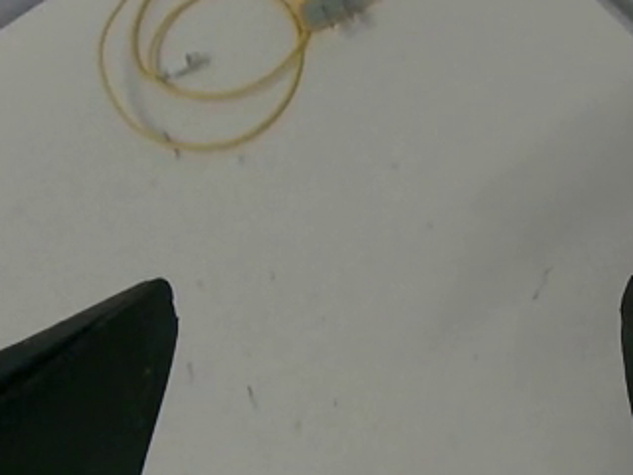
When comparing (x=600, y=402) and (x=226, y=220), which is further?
(x=226, y=220)

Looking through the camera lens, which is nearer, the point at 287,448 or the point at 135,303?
the point at 135,303

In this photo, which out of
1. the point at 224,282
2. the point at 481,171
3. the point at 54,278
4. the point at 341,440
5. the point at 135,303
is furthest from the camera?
the point at 54,278

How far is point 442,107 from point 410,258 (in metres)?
0.087

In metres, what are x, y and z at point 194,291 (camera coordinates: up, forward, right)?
(-0.028, 0.421, -0.063)

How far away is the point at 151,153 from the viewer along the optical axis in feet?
1.531

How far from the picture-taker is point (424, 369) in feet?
1.194

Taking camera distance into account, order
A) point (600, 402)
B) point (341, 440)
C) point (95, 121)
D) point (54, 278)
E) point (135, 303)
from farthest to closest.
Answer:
point (95, 121) → point (54, 278) → point (341, 440) → point (600, 402) → point (135, 303)

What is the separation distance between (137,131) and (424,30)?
180 millimetres

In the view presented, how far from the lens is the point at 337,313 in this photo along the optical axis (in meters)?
0.390

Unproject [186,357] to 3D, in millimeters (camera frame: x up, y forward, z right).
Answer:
(-60, 408, -64)

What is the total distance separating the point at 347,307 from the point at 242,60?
174 millimetres

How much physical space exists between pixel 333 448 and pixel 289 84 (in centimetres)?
20.7

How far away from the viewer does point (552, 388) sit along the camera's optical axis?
1.116 ft

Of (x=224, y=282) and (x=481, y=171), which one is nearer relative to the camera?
(x=481, y=171)

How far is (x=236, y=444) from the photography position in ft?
1.251

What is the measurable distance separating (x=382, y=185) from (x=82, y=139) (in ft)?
0.640

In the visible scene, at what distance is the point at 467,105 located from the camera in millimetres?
410

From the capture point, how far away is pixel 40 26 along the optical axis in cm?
53.9

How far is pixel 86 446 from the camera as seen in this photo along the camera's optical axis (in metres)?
0.119

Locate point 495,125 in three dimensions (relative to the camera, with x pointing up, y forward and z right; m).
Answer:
(0.059, 0.400, 0.094)

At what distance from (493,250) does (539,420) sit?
8.4 centimetres

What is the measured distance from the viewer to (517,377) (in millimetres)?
348
